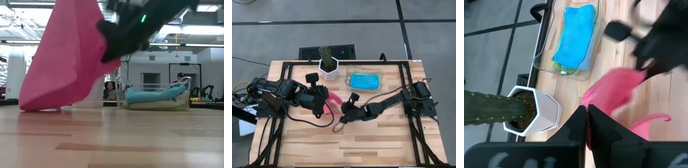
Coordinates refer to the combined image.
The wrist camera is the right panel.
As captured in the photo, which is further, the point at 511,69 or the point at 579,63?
the point at 511,69

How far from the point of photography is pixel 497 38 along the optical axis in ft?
7.369

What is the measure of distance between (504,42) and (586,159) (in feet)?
7.140

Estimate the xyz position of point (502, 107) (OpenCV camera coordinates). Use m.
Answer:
(-0.169, 0.054, 0.339)

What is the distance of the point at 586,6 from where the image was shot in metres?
0.483

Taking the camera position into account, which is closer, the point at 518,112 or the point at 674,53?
the point at 674,53

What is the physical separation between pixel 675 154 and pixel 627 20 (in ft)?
1.711

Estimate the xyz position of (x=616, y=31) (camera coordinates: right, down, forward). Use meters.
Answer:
(0.069, -0.089, 0.262)

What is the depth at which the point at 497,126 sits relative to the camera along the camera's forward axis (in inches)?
71.83

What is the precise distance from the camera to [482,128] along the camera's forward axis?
76.53 inches

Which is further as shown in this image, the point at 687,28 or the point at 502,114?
the point at 502,114

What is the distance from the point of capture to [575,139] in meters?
0.059

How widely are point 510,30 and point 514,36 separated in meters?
0.184

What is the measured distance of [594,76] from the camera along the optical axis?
0.493 metres

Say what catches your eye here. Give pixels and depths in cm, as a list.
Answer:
- turquoise towel (573, 35): 49.0 cm

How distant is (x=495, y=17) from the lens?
2414 mm

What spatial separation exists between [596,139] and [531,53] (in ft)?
6.248

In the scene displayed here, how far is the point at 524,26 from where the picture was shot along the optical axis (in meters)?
2.034
